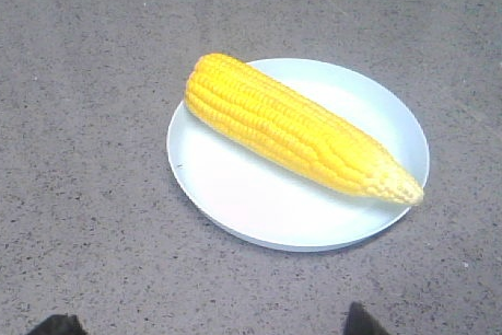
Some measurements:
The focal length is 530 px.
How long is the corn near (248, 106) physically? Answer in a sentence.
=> Based on the photo, the length of the corn near (248, 106) is estimated at 178 mm.
